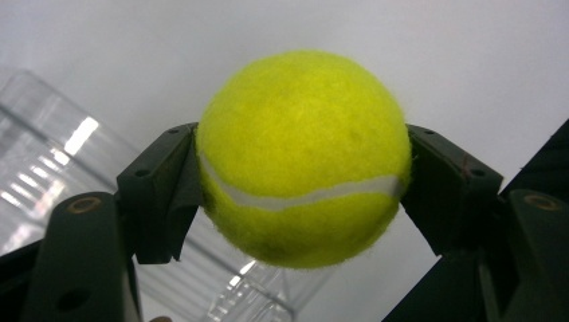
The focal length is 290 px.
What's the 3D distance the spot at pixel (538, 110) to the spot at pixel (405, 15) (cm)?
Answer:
14.6cm
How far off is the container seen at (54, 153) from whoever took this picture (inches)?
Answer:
8.7in
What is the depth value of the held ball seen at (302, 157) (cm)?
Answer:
7.8cm
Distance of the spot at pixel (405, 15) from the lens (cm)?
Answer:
23.1cm
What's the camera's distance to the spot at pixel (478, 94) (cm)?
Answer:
24.6cm
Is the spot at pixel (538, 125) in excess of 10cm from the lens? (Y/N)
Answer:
Y
